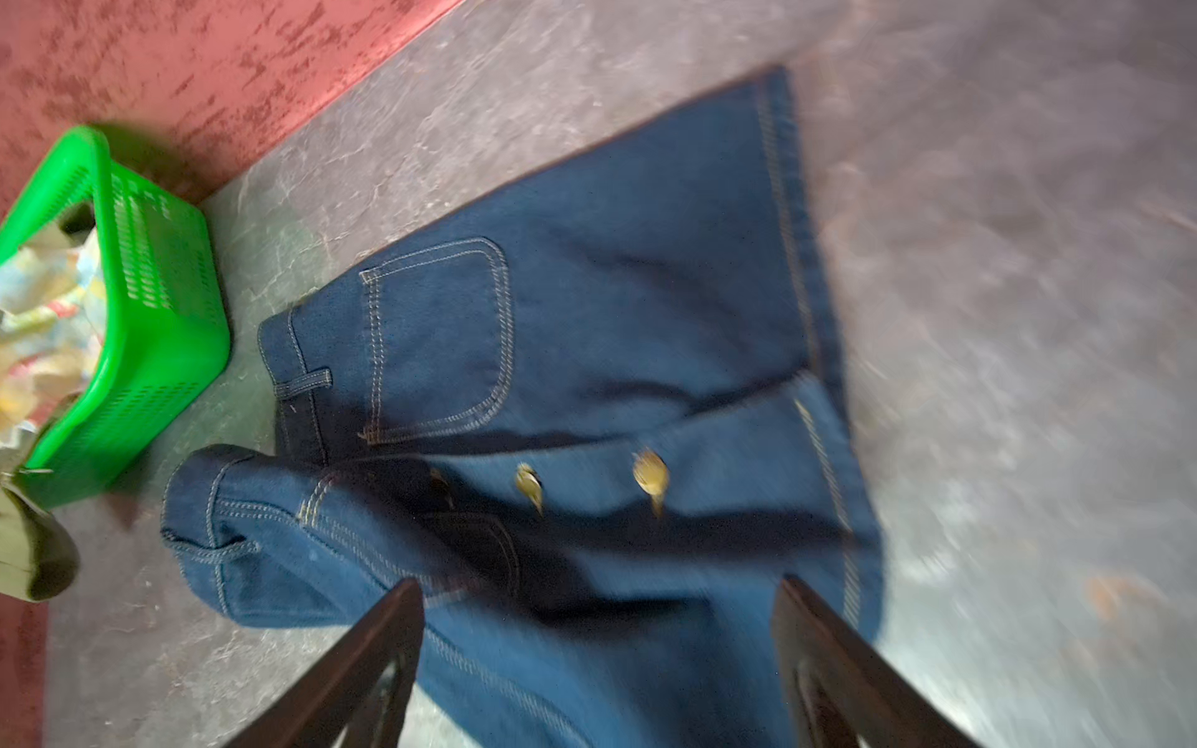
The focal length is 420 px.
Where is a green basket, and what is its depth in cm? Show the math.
Position in the image: (164, 354)
Edges: (100, 133), (129, 463)
Size in pixels = √((129 − 100)² + (463 − 133)²) = 331 px
True size ≈ 31.0 cm
Distance from the camera = focal length × true size / size in pixels = 420 × 31.0 / 331 = 39.3 cm
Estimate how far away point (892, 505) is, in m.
0.193
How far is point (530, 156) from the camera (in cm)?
29.8
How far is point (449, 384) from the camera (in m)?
0.290
